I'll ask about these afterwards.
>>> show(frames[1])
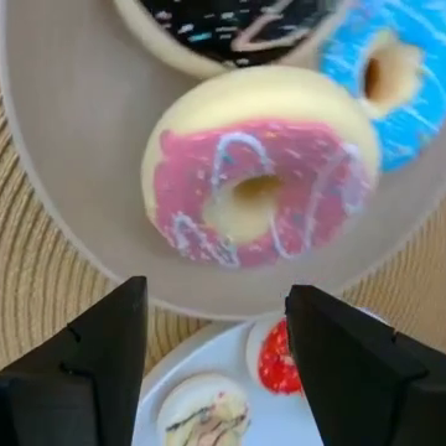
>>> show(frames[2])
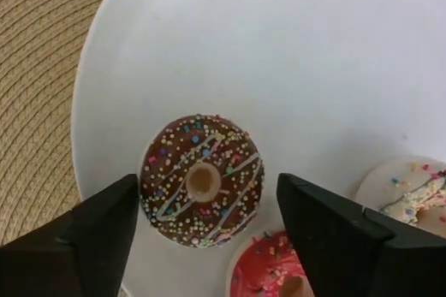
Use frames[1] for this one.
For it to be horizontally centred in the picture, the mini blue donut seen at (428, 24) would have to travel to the left.
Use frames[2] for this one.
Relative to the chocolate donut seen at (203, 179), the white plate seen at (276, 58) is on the right in the image.
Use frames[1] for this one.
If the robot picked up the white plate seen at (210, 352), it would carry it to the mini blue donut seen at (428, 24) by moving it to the right in the frame.
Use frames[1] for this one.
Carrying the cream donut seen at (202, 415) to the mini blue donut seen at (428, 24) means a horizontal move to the right in the frame.
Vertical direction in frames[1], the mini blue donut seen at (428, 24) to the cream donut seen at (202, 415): down.
